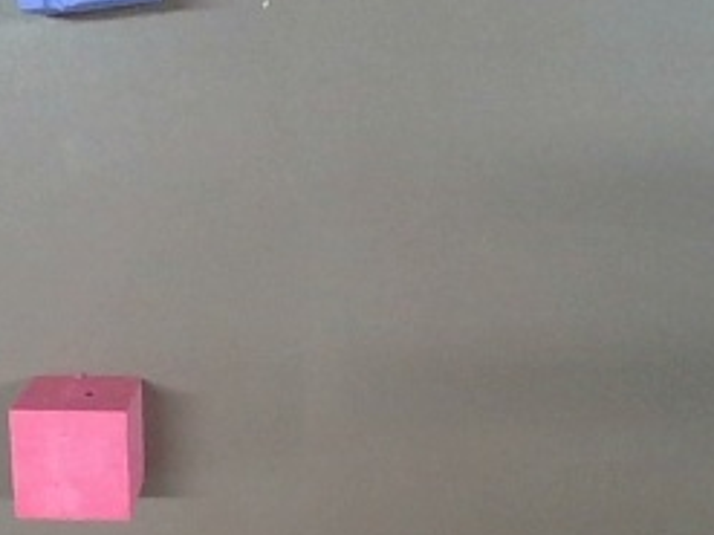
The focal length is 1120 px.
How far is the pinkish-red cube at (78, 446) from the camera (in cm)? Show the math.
Actual size ≈ 7.5 cm
Endpoints: (78, 377), (78, 519)
Apparent size = 519 - 377 = 142 px
Depth = focal length · actual size / apparent size = 1120 · 7.5 / 142 = 59.2 cm
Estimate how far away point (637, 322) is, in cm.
59.7
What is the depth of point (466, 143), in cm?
57.6
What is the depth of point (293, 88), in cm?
57.3
